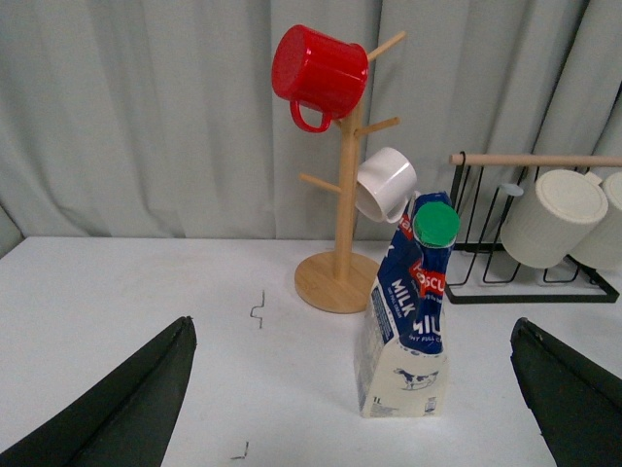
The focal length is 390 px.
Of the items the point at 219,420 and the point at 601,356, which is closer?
the point at 219,420

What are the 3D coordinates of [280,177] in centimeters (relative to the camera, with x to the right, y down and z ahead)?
(-4.3, -8.6, 54.2)

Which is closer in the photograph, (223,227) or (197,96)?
(197,96)

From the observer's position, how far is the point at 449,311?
492mm

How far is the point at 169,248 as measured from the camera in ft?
1.972

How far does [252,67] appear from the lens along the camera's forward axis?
18.43 inches

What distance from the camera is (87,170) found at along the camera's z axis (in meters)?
0.534

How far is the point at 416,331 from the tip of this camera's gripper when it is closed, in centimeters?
19.4

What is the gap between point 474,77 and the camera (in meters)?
0.480

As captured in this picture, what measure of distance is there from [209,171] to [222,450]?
0.353 metres

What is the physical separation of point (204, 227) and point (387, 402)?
0.393 meters

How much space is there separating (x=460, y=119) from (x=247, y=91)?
279 mm

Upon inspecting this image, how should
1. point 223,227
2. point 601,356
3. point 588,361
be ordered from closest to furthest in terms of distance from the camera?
point 588,361 → point 601,356 → point 223,227

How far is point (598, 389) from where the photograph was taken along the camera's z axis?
7.3 cm

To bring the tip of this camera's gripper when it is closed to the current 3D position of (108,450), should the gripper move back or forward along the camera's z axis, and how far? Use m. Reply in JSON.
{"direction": "back", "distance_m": 0.037}

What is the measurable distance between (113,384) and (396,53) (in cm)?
46.4

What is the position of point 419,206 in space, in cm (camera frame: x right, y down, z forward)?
(8.0, -2.4, 28.6)

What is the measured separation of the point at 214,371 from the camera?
1.330ft

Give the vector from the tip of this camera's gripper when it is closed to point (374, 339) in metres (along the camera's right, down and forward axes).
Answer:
(0.048, 0.067, 0.242)

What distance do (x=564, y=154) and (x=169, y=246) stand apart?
0.586 metres

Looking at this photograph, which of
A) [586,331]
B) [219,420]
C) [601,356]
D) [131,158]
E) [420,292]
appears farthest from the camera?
[131,158]

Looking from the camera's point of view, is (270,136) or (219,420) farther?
(270,136)

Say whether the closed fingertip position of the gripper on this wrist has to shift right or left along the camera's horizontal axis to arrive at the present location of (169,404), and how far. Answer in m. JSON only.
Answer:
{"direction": "left", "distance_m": 0.040}

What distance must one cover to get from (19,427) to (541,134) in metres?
0.674

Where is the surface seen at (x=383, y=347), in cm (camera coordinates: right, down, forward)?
(5.8, 8.7, 31.1)

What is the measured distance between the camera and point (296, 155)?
52.2cm

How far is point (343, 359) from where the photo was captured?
42.1 cm
